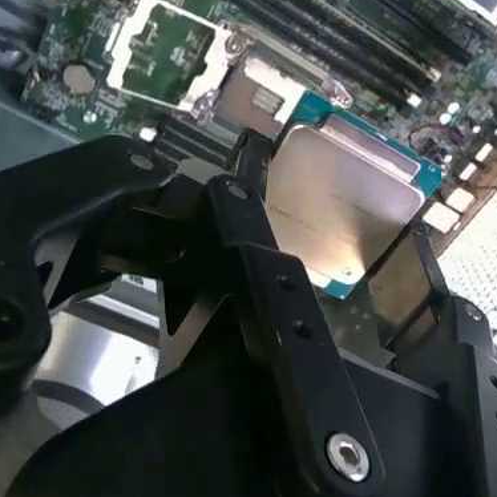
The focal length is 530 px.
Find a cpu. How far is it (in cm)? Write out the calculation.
Position in the image: (338, 194)
Edges: (272, 158), (395, 238)
Apparent size = √((395 - 272)² + (238 - 158)²) = 147 px
Actual size ≈ 4.0 cm
Depth = focal length · actual size / apparent size = 530 · 4.0 / 147 = 14.4 cm
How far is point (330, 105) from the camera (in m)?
0.13
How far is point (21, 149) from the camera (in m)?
0.35
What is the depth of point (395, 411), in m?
0.08
